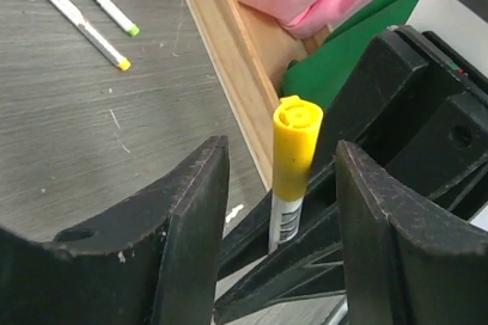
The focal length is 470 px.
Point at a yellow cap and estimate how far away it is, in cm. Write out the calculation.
Position in the image: (296, 116)
Opposite edges: (274, 144), (314, 153)
Size in the image = √((314 - 274)² + (153 - 144)²) = 41 px
Physical size ≈ 1.1 cm
Distance from the camera = focal length · physical size / size in the image = 470 · 1.1 / 41 = 12.6 cm
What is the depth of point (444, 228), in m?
0.08
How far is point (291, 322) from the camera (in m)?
0.46
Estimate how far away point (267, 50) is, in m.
0.61
